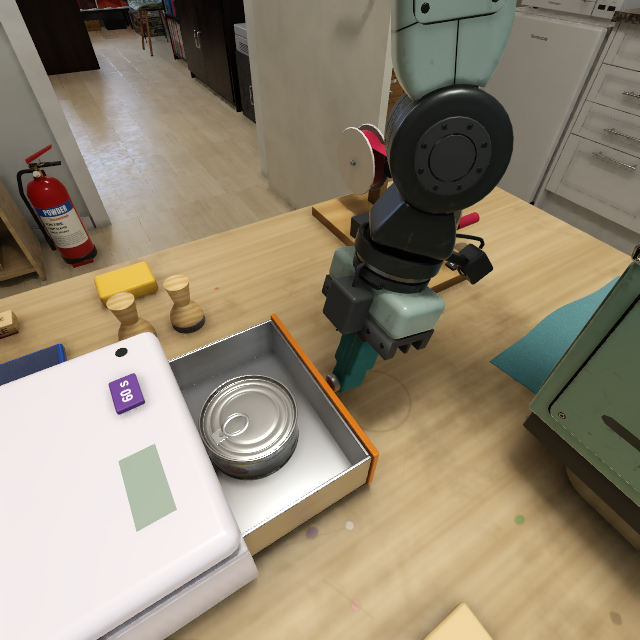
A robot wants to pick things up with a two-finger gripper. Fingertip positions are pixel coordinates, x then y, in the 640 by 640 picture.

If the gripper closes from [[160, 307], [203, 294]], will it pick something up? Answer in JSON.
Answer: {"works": true}

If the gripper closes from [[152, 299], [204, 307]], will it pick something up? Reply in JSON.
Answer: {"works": true}

